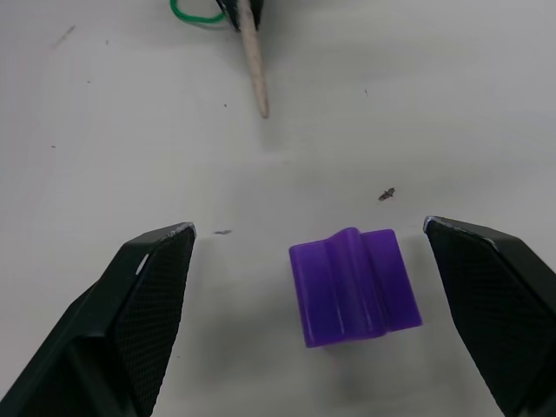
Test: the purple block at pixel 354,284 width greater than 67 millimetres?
No.
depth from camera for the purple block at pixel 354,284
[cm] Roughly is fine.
That's 9 centimetres.
